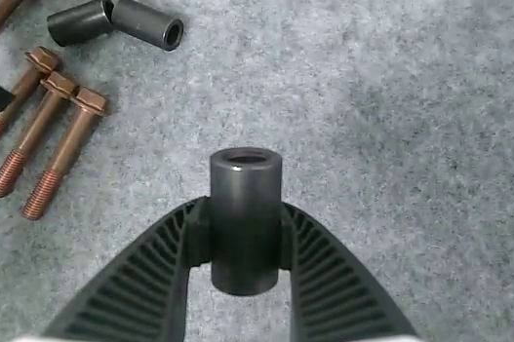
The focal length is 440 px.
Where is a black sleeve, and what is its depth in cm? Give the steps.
Position in the image: (244, 213)
Opposite edges: (246, 147), (246, 295)
Size in pixels = 295 - 147 = 148 px
Actual size ~ 4.1 cm
Distance from the camera = focal length * actual size / size in pixels = 440 * 4.1 / 148 = 12.2 cm
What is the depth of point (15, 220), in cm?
23.6
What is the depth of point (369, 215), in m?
0.205
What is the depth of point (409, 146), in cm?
20.8
